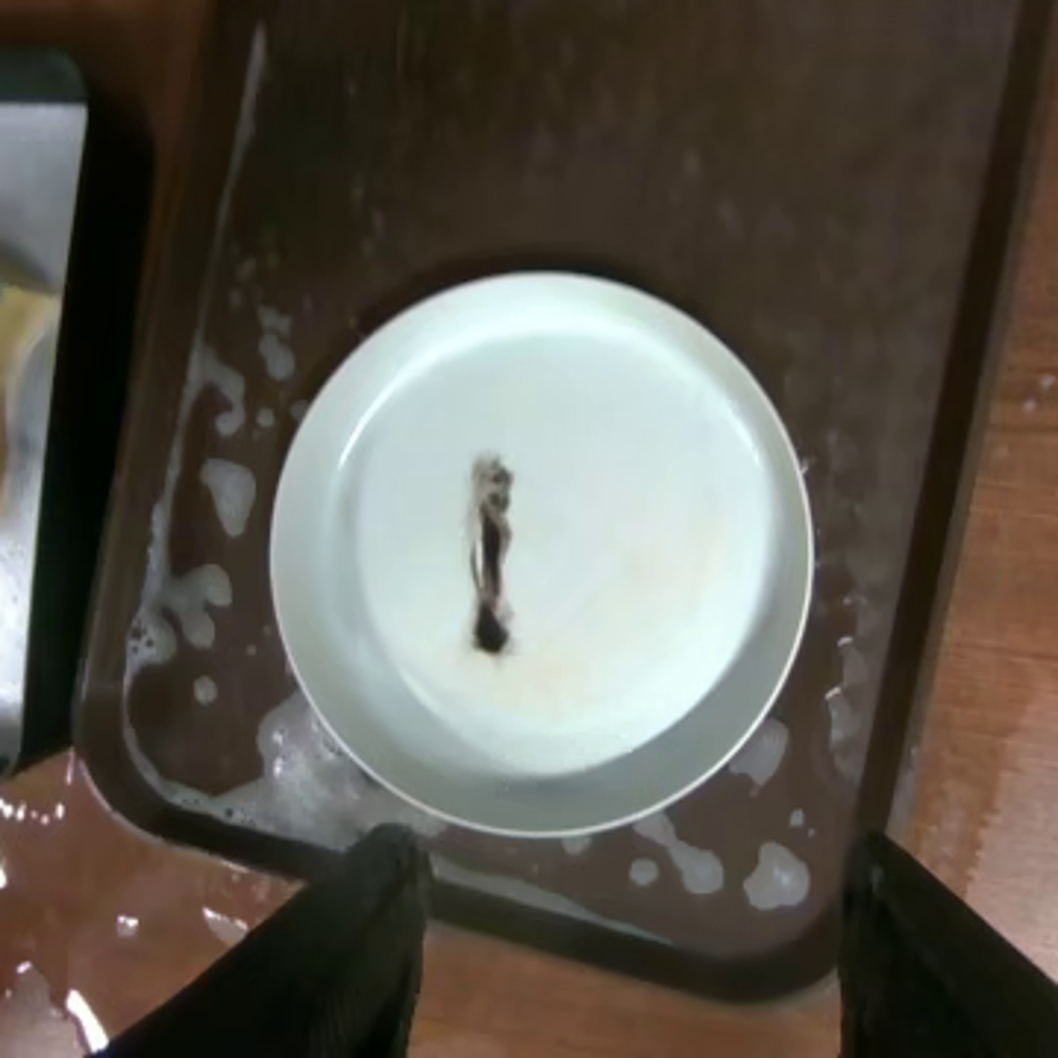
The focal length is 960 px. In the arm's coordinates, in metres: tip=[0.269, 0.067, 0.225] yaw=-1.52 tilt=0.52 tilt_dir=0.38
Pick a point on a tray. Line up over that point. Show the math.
Tray: pixel (753, 157)
Going straight down, the gripper lands at: (750, 668)
Error right in the picture ≈ 0.002 m
Error up in the picture ≈ 0.176 m
Picture right, in the arm's axes = (cos(yaw), sin(yaw)) = (cos(-1.52), sin(-1.52)) = (0.051, -0.999)
Picture up, in the arm's axes = (-sin(yaw), cos(yaw)) = (0.999, 0.051)
Move = error right × picture right + error up × picture up = 0.002 × (0.051, -0.999) + 0.176 × (0.999, 0.051) = (0.176, 0.007) m
Target = tip + move = (0.269, 0.067) + (0.176, 0.007) = (0.445, 0.074) m
Distance to move = √(0.176² + 0.007²) = 0.176 m
Already lined up (within 0.02 m)? 0.176 ≥ 0.02, so no
